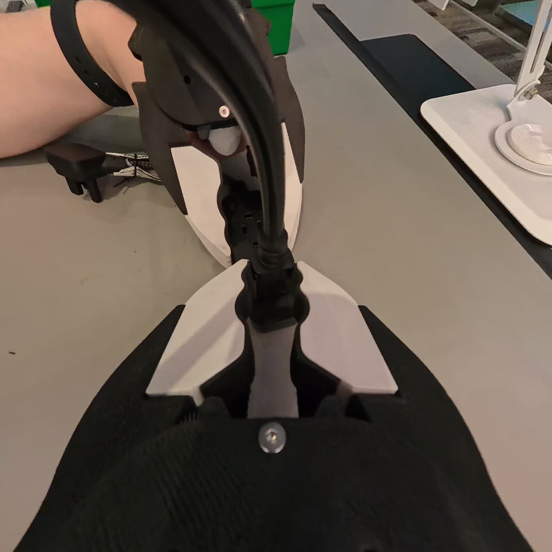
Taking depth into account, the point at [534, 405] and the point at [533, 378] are 18 mm apart.
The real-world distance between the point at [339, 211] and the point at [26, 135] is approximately 291 mm.
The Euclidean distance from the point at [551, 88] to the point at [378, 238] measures 2658 mm.
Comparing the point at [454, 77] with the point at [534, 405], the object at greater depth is the point at [454, 77].
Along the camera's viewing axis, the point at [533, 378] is 163 mm out.
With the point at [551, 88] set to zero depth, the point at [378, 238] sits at -1416 mm.
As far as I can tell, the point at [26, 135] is 207 mm from the camera.
